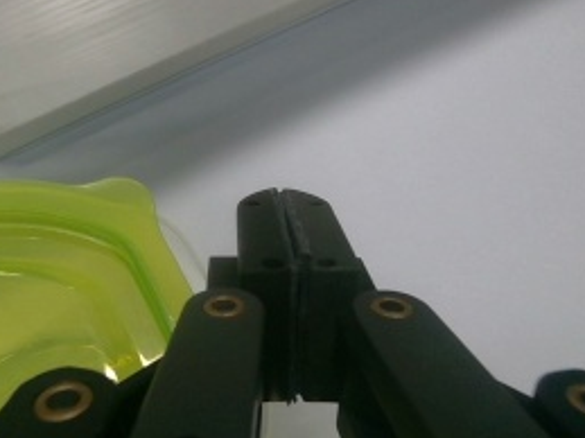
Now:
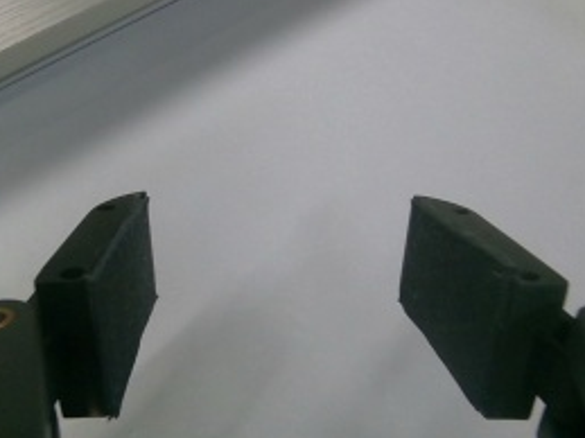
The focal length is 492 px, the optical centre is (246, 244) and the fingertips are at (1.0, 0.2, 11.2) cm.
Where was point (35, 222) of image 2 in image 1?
[182, 218]
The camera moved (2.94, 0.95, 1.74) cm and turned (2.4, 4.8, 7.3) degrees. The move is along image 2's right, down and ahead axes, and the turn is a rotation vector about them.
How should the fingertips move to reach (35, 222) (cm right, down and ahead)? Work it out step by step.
Same point in image 1: (182, 218)
Lens distortion: small
With the camera's turn undone = (182, 218) rotated by (-2.4, -4.8, -7.3) degrees = (138, 249)
Parallax in x = 138 - 35 = 103 px
Pixels from centre = 138 - 246 = -108 px
Depth = (focal length × move right - pixels from centre × move ahead) / parallax = (492 × 2.94 - (-108) × 1.74) / 103 = (1446.48 - (-187.92)) / 103 = 1634.4 / 103 = 15.9 cm
Right of the camera = (x - centre x) × depth / focal length = (35 - 246) × 15.9 / 492 = -6.8 cm
Down from the camera = (y - centre y) × depth / focal length = (222 - 244) × 15.9 / 492 = -0.7 cm
Offset = (right, down, depth) - fingertips = (-6.8, -0.7, 15.9) - (1.0, 0.2, 11.2) = (-7.8, -0.9, 4.7) cm
Would closing now pinch that exact spot? no
